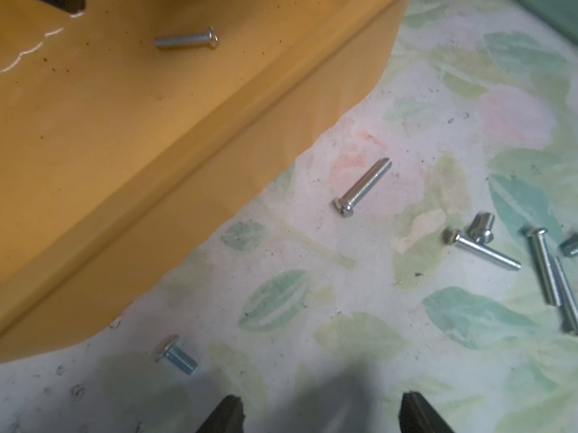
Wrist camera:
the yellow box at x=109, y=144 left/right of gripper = left
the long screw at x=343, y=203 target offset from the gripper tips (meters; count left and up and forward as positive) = -0.009, +0.046, +0.055
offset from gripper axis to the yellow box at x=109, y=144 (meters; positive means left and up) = +0.105, +0.067
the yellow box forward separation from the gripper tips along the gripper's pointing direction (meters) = 0.077
